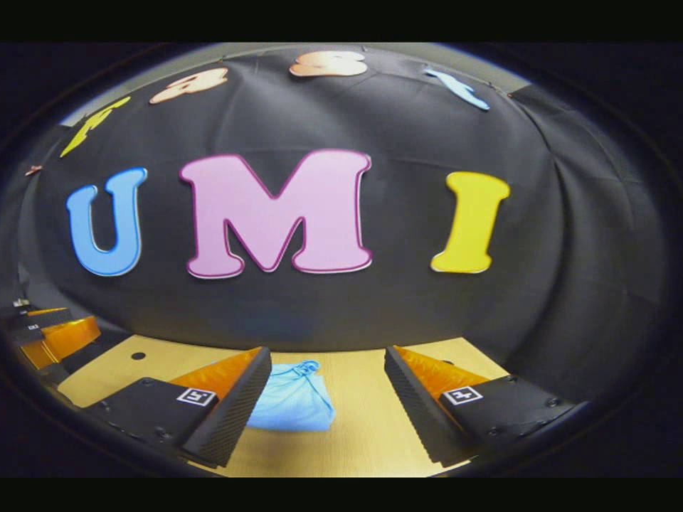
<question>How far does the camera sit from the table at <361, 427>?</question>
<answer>Roughly 26.7cm from the viewpoint.</answer>
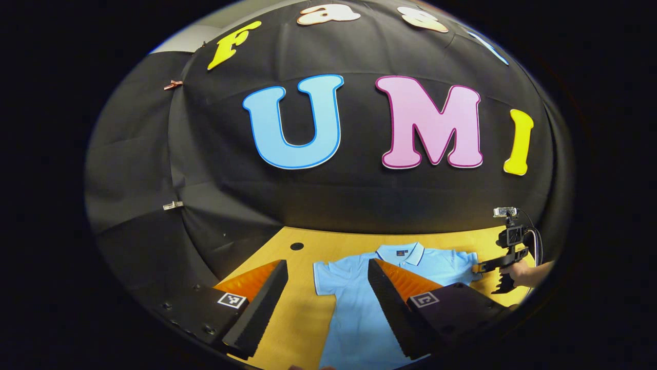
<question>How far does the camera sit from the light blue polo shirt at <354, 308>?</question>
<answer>Roughly 29.2cm from the viewpoint.</answer>
